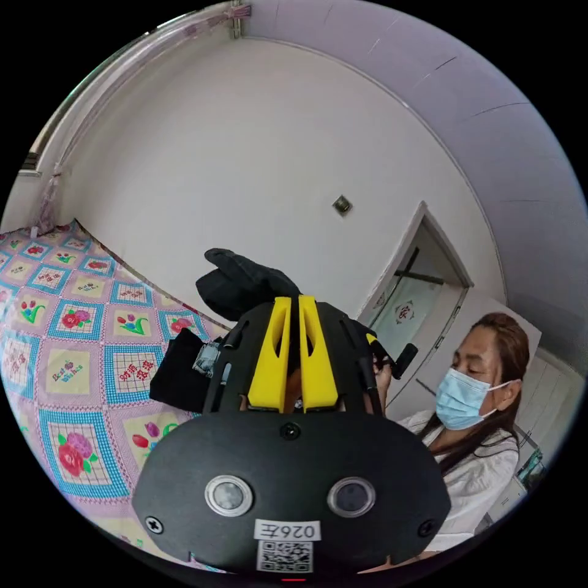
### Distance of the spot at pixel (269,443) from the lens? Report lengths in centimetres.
4.4

